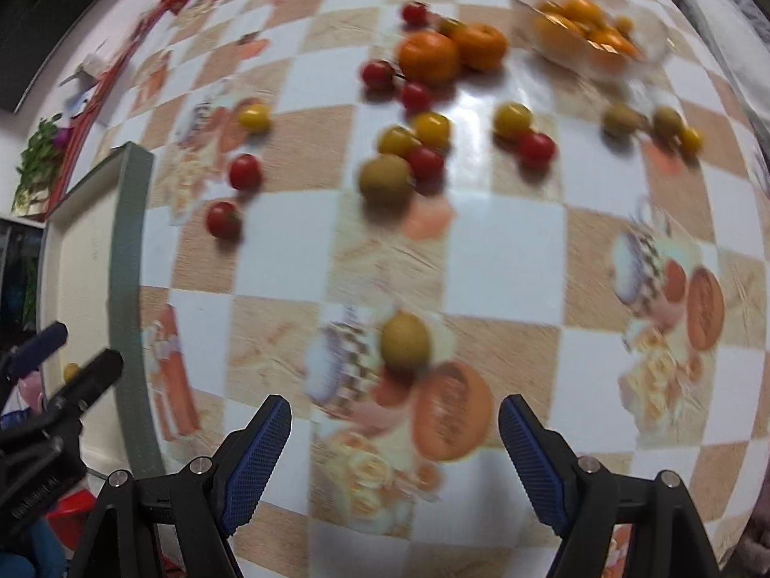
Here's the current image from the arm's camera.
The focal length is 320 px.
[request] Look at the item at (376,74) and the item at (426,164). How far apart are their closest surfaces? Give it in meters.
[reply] 0.060
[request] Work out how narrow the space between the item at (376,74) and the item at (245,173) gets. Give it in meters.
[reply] 0.082
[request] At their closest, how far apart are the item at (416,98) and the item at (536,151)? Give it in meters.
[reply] 0.055
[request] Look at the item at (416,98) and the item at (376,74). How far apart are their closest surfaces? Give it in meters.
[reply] 0.014
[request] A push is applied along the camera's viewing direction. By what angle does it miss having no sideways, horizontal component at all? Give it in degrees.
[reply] 14
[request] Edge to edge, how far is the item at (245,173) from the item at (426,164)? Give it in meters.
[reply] 0.094
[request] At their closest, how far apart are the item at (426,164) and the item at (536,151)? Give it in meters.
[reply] 0.042
